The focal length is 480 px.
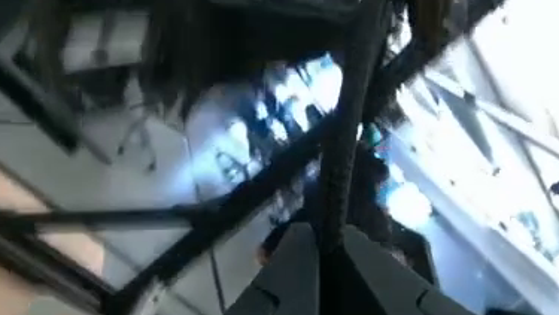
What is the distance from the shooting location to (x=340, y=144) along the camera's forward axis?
110 millimetres

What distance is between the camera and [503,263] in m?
4.025

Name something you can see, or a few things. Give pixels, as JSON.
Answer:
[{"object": "thin black cable", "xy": [352, 121]}]

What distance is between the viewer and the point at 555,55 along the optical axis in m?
3.474

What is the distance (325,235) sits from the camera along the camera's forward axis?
9.8cm

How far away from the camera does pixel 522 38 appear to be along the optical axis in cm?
364.5

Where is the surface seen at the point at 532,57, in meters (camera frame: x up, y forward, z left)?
(0.759, 3.659, -1.924)

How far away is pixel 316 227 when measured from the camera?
10.2 centimetres

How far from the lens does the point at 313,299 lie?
0.071 metres

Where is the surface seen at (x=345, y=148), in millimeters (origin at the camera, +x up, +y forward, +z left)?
(2, 109, -15)

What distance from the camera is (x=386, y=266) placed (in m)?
0.083
